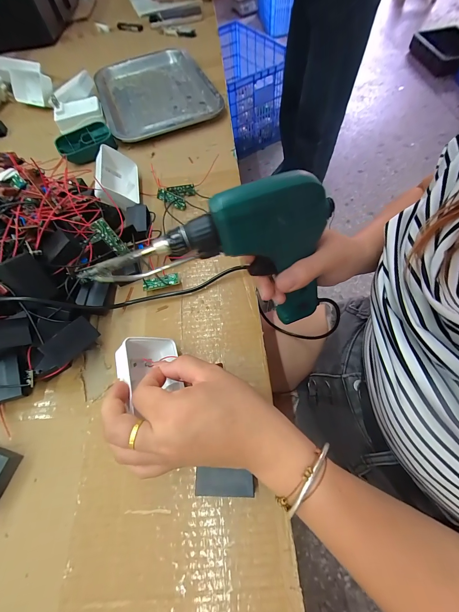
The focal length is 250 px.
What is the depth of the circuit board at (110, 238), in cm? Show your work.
Opposite edges: (94, 221), (123, 254)
Physical size ≈ 5.0 cm
Size in pixels = √((123 - 94)² + (254 - 221)²) = 44 px
Depth = focal length × physical size / size in pixels = 250 × 5.0 / 44 = 28.4 cm
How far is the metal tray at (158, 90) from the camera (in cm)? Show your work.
Opposite edges: (105, 121), (216, 88)
Physical size ≈ 23.2 cm
Size in pixels = √((216 - 105)² + (121 - 88)²) = 116 px
Depth = focal length × physical size / size in pixels = 250 × 23.2 / 116 = 50.0 cm
